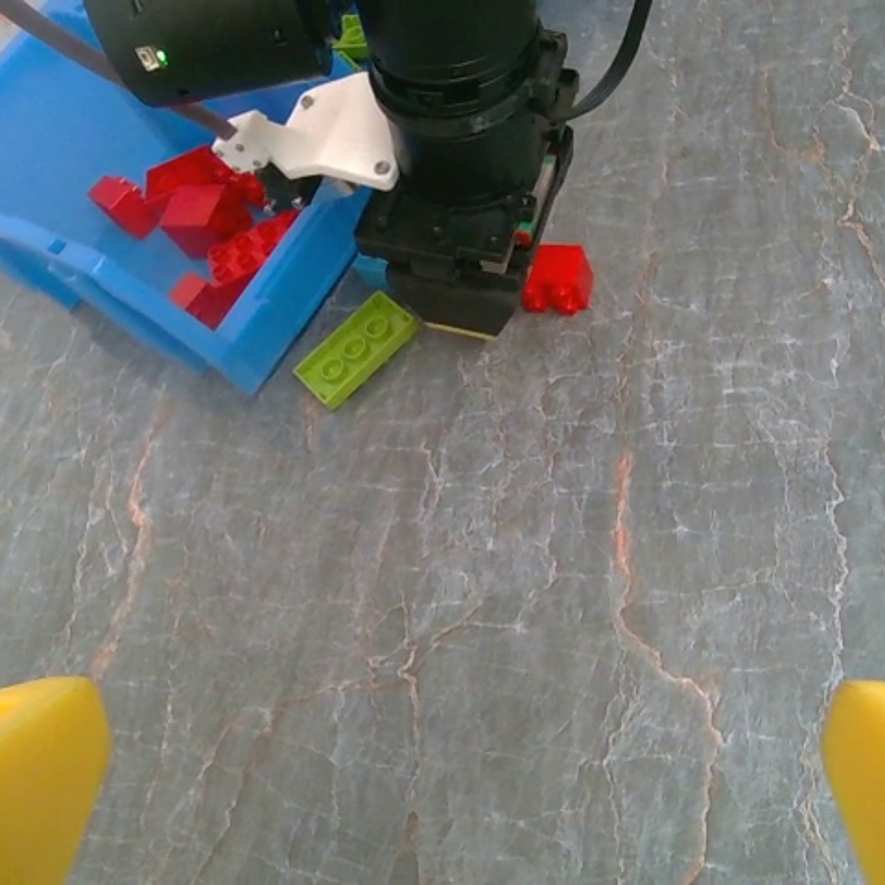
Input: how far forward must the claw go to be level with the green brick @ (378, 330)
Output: ~30 centimetres
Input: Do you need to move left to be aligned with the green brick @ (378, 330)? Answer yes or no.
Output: Yes
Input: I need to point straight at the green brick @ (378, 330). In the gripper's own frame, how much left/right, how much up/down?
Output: Left: 5 centimetres / down: 4 centimetres
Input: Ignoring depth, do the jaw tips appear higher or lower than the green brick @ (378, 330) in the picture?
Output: Lower
